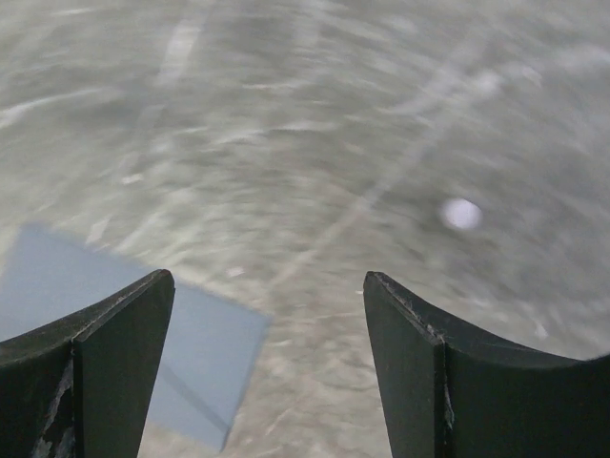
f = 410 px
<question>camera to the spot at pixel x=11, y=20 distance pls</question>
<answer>0.337 meters</answer>
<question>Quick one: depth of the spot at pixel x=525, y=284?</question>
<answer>0.308 meters</answer>
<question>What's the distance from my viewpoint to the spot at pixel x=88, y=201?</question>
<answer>0.328 meters</answer>
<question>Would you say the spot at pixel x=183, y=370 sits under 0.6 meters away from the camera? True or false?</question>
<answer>True</answer>
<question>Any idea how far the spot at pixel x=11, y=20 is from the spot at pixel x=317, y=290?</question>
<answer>0.345 meters</answer>
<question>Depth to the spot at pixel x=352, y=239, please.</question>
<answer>0.316 meters</answer>
